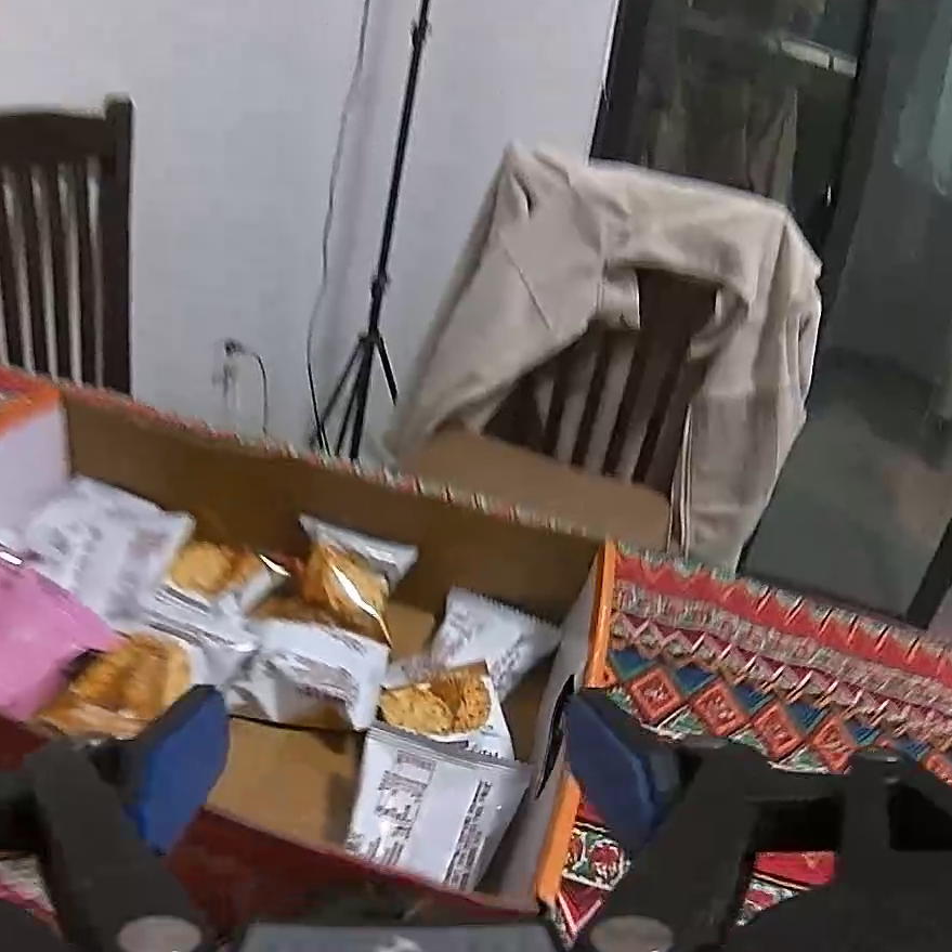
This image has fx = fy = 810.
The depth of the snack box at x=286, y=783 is 30 centimeters.
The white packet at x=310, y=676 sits 33 centimeters from the camera.
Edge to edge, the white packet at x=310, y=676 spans 6 centimeters.
